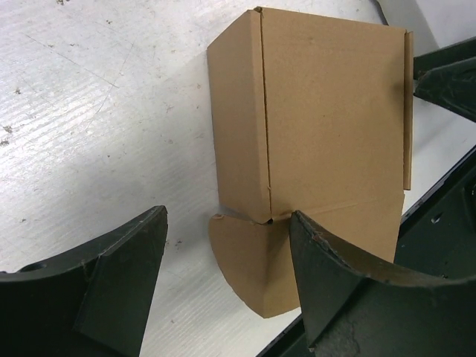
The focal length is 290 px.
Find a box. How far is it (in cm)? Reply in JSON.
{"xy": [311, 89], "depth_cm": 14.9}
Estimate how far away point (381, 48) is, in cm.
16.7
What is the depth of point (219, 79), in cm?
17.3
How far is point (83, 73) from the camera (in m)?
0.157
